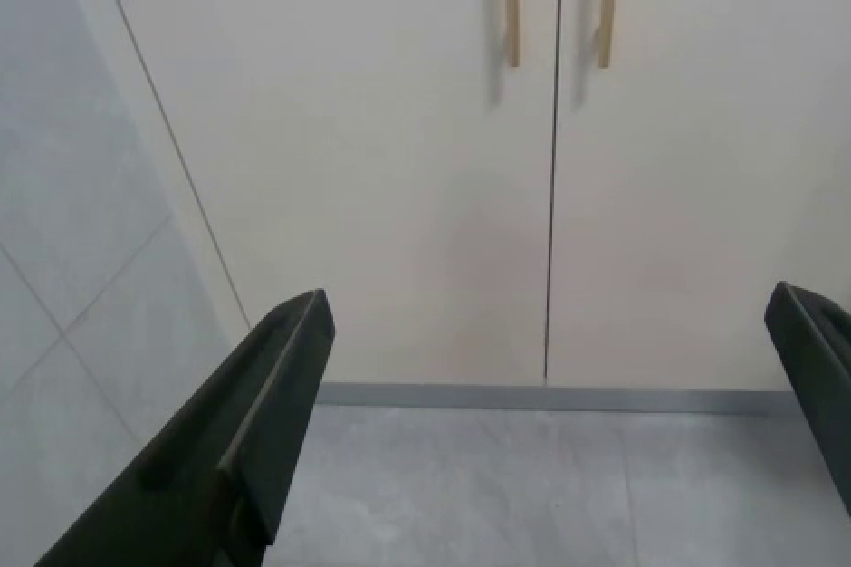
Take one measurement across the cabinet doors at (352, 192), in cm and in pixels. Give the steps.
Real span ≈ 39.2 cm
Endpoints: (198, 192), (549, 192)
Apparent span = 549 - 198 = 351 px
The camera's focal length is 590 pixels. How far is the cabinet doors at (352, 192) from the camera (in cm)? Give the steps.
Distance = focal length · real span / apparent span = 590 · 39.2 / 351 = 65.9 cm
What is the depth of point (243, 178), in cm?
63.8
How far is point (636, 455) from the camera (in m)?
0.910
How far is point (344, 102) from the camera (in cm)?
57.7
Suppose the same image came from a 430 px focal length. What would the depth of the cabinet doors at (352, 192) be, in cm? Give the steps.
Distance = focal length · real span / apparent span = 430 · 39.2 / 351 = 48.0 cm
